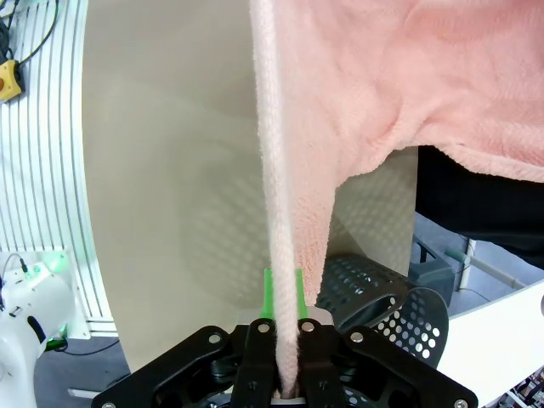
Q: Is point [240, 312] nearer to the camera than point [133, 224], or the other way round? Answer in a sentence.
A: Point [133, 224] is nearer.
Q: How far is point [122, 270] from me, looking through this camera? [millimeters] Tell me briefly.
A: Depth: 487 millimeters.
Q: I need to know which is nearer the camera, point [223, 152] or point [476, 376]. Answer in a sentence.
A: Point [223, 152] is nearer.
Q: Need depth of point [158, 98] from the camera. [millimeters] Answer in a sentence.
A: The depth is 437 millimeters.
